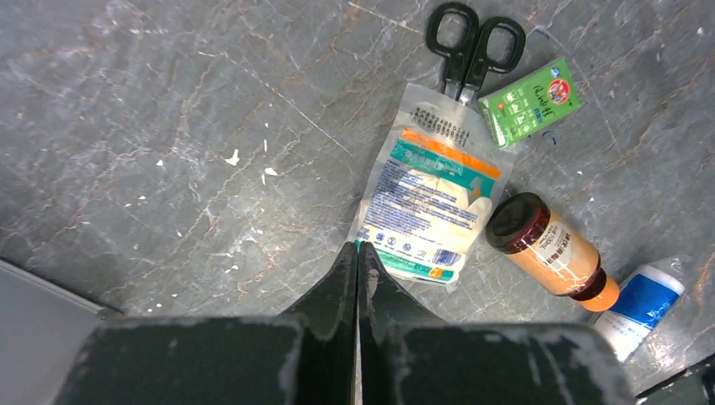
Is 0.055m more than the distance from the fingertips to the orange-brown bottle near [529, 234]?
no
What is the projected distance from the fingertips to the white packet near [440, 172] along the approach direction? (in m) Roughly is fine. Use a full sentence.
Along the gripper's pointing direction, the white packet near [440, 172] lies ahead of the fingertips by 0.09m.
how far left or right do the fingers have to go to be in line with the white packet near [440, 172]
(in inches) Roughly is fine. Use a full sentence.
The TCP must translate sideways to align with the white packet near [440, 172], by 2in to the right.
